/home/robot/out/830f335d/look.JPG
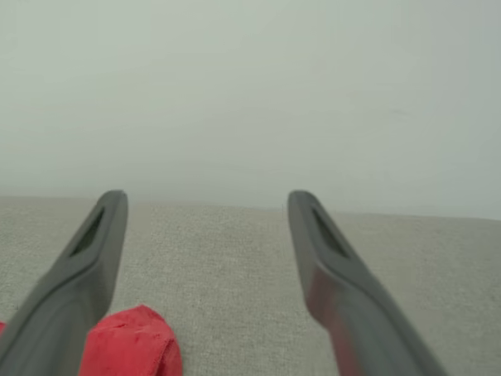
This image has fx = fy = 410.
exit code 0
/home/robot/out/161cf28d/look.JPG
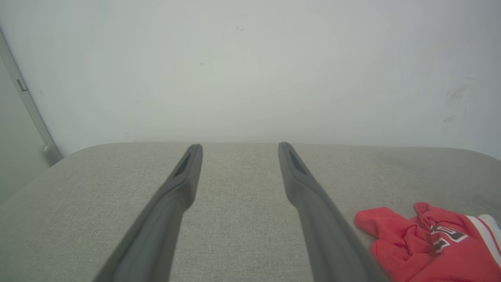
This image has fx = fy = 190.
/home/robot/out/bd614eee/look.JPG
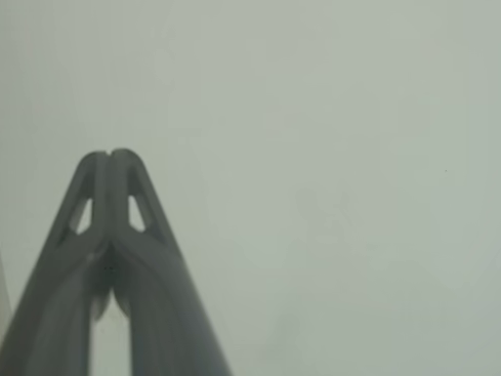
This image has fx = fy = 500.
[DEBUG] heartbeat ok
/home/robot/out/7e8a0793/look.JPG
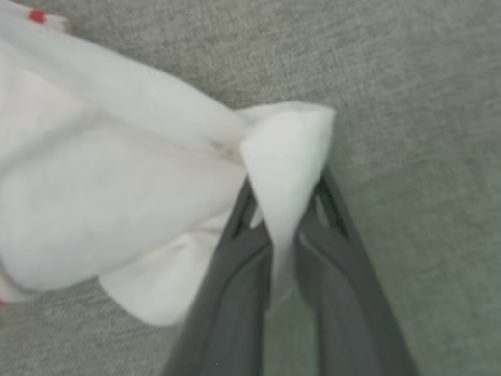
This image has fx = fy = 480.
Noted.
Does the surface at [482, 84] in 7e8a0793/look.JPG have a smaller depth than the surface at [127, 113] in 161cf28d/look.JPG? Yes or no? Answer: yes
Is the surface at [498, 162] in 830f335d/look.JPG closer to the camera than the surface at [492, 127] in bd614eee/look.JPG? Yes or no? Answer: yes
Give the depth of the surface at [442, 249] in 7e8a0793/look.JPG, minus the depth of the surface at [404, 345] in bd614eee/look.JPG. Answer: -36.5 inches
